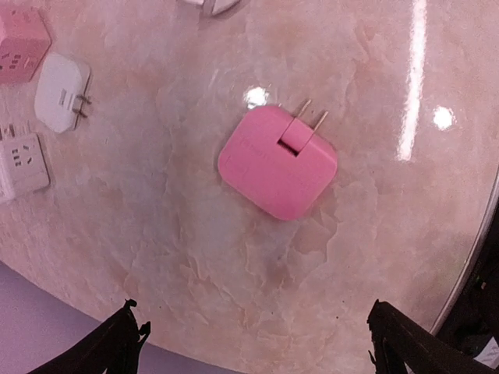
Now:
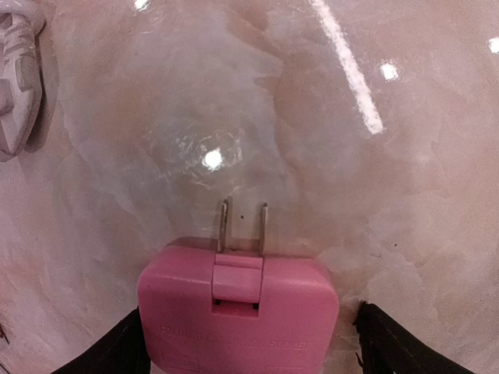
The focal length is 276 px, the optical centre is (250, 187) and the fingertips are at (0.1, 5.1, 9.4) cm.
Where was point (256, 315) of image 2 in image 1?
[295, 156]
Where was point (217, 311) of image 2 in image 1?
[278, 144]
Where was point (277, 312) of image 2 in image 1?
[306, 160]
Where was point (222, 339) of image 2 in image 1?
[271, 159]
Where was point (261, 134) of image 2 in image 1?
[342, 81]
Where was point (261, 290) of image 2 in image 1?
[305, 145]
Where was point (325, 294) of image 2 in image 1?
[332, 164]
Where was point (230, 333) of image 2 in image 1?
[277, 159]
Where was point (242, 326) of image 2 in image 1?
[285, 158]
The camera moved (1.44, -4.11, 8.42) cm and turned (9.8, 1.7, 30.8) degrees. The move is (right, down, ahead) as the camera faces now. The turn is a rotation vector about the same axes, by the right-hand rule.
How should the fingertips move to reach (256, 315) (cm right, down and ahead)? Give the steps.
In image 1: (295, 156)
Lens distortion: too large to triangulate
Estimated depth ~ 7.9 cm
Right of the camera ~ 0.2 cm
Down from the camera ~ 3.9 cm
Offset = (right, down, depth) - fingertips = (0.2, 3.9, 7.9) - (0.1, 5.1, 9.4) = (0.1, -1.2, -1.5) cm
If I closed now, would that point be between the fingertips? maybe
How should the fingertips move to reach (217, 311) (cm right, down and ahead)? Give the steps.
In image 1: (278, 144)
Lens distortion: too large to triangulate
Estimated depth ~ 7.9 cm
Right of the camera ~ -1.0 cm
Down from the camera ~ 3.8 cm
Offset = (right, down, depth) - fingertips = (-1.0, 3.8, 7.9) - (0.1, 5.1, 9.4) = (-1.1, -1.3, -1.5) cm
If I closed now, would that point be between the fingertips? no
